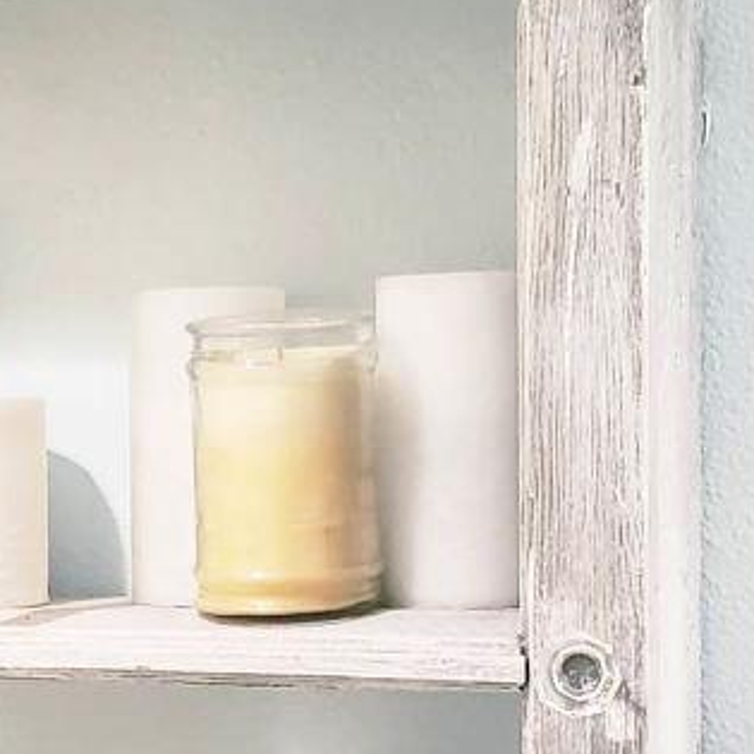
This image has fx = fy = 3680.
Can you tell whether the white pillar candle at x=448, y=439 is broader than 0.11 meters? No.
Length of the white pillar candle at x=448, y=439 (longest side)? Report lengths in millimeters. Roughly 139 millimeters.
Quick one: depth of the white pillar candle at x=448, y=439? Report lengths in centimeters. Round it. 153 centimeters, roughly.
